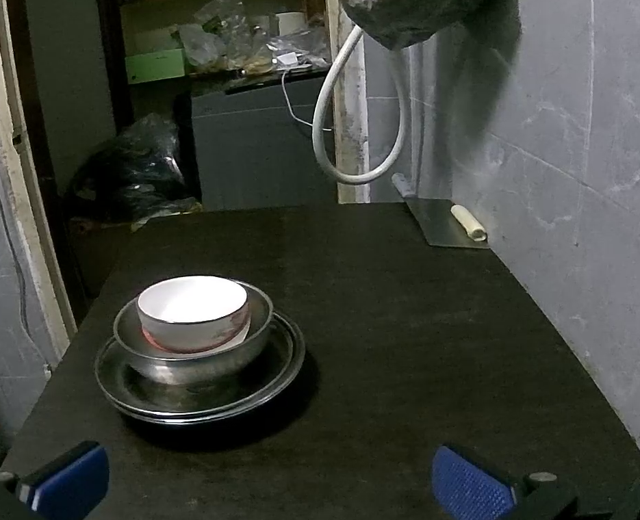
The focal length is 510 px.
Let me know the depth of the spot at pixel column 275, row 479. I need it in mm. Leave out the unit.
307
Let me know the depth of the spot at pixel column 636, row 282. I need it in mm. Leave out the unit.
333
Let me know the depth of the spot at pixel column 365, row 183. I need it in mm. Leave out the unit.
952
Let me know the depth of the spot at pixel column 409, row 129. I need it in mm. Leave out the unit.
919
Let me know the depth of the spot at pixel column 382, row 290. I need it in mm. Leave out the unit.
535
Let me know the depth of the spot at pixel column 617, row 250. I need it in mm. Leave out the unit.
359
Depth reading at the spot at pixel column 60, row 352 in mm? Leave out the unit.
1154
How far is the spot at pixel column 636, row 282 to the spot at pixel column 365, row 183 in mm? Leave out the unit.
657
